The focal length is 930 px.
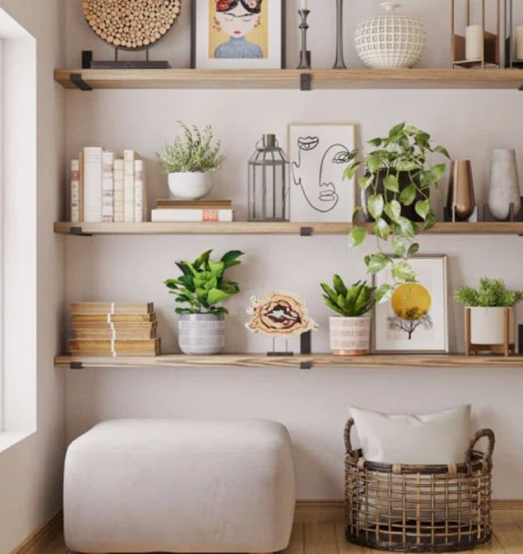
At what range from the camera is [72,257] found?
154 inches

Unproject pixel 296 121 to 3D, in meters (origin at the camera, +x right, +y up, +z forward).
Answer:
(0.15, 0.65, 3.89)

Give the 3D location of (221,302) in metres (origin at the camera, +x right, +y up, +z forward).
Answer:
(-0.17, -0.10, 3.90)

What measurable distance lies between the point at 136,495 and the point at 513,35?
7.60 ft

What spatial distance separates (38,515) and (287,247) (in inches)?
56.7

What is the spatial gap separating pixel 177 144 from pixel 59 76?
0.53m

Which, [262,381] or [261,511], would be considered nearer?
[261,511]

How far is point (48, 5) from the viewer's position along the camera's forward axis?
142 inches

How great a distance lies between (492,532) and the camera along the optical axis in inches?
146

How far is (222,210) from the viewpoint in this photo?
3.70 meters

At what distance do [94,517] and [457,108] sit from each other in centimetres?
216

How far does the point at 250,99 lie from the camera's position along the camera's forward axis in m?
3.89

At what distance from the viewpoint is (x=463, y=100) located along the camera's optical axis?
12.7 ft

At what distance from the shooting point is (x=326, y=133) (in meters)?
3.86

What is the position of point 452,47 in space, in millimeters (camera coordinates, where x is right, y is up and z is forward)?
(769, 925, 3744)

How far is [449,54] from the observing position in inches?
152

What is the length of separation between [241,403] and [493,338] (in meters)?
1.06

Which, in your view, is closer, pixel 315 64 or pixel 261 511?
pixel 261 511

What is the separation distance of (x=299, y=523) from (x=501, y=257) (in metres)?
1.39

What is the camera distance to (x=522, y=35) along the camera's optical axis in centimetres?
371
